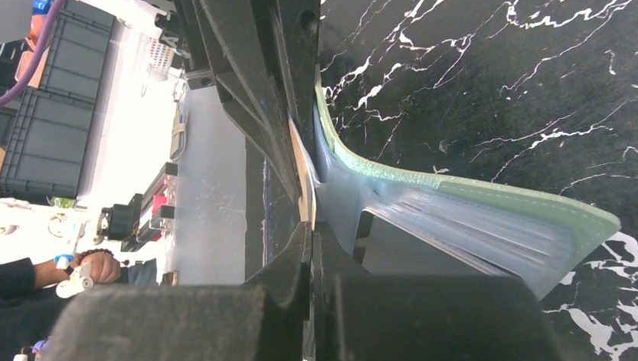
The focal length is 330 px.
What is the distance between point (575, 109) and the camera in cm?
16.6

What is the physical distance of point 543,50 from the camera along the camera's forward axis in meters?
0.183

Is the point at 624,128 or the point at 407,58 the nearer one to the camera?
the point at 624,128

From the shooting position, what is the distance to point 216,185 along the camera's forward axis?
0.567 m

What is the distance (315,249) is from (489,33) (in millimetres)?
190

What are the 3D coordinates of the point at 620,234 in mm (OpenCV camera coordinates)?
(132, 24, 143)

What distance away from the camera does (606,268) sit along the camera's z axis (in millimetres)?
145

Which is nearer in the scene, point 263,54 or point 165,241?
point 263,54

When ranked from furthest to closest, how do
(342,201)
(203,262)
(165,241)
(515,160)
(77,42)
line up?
(77,42)
(165,241)
(203,262)
(515,160)
(342,201)

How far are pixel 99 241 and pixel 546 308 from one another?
112.0cm

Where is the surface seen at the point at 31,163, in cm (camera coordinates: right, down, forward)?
(-160.9, -9.4, 183.8)

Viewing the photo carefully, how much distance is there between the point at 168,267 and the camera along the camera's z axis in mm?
725

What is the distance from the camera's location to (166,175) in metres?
0.815

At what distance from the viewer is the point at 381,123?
0.900 feet

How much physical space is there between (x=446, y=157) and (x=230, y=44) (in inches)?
5.96

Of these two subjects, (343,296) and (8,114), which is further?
(8,114)

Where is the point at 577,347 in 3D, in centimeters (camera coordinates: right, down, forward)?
(11.7, 7.5, 14.8)

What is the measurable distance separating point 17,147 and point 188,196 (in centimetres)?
181.5

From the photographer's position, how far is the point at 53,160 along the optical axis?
1901 mm

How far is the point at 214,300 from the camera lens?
0.032 meters

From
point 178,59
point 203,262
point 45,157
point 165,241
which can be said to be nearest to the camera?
point 203,262

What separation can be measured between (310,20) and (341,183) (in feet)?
0.237

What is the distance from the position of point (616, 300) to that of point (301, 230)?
13.9cm
